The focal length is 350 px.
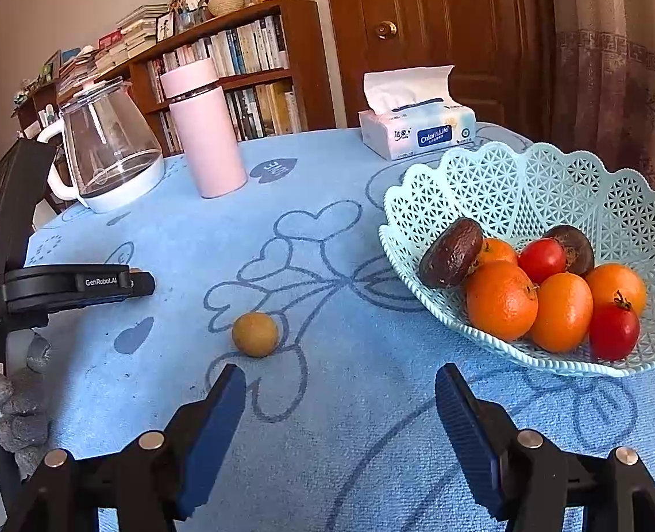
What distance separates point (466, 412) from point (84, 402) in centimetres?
22.5

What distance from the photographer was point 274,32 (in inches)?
40.36

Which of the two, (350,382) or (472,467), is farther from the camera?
(350,382)

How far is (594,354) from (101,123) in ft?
1.953

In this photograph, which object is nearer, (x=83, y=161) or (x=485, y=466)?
(x=485, y=466)

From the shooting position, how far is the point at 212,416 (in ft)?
0.283

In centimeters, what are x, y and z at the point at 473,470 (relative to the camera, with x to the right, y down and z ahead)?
(3.6, 5.1, 7.2)

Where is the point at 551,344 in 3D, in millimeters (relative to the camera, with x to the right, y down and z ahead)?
(110, 38, 145)

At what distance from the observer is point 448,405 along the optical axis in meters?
0.097

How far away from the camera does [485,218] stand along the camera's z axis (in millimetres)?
248

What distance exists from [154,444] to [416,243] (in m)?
0.182

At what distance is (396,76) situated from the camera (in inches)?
15.07

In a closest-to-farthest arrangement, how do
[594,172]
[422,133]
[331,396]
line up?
[331,396]
[594,172]
[422,133]

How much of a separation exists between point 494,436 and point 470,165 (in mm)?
227

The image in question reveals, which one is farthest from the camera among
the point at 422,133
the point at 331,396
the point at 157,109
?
the point at 157,109

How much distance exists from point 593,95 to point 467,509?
91.4 centimetres

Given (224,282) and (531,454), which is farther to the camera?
(224,282)

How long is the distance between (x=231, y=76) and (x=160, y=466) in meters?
1.394

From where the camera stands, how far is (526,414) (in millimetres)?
135

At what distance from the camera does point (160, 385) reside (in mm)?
186

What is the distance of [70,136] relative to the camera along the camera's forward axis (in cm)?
40.3

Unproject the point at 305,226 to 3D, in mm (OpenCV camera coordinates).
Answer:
(-19, -34, 298)

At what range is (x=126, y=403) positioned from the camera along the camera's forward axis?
0.581ft
